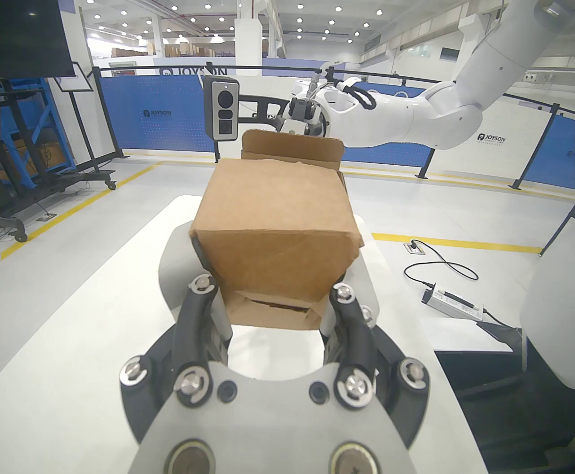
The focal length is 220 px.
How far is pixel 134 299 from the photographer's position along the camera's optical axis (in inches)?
13.92

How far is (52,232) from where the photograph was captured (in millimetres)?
1510

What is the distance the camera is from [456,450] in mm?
213

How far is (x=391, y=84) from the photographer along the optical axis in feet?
7.842

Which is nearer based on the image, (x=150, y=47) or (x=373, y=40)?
(x=150, y=47)

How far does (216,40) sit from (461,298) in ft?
18.153

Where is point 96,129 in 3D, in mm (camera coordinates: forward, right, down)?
(2676, -2338, -1465)

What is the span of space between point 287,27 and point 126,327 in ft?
23.201

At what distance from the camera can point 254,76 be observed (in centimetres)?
241.7

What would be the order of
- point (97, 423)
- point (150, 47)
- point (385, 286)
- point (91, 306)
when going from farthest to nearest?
1. point (150, 47)
2. point (385, 286)
3. point (91, 306)
4. point (97, 423)

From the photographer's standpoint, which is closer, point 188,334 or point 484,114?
point 188,334

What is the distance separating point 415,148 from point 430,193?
707 mm

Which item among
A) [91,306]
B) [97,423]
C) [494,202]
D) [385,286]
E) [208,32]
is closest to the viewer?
[97,423]

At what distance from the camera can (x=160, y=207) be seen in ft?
6.193

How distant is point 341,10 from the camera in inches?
178.53

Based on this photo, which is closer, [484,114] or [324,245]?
[324,245]

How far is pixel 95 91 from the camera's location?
2.577 metres

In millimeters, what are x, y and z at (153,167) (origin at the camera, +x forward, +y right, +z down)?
(2783, -1598, -971)

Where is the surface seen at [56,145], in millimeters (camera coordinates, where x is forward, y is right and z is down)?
(2194, -2416, -1059)

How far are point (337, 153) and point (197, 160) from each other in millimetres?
3351

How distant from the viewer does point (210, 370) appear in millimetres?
62

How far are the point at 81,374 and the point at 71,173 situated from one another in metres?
2.779

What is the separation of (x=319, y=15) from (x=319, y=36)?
0.399 m
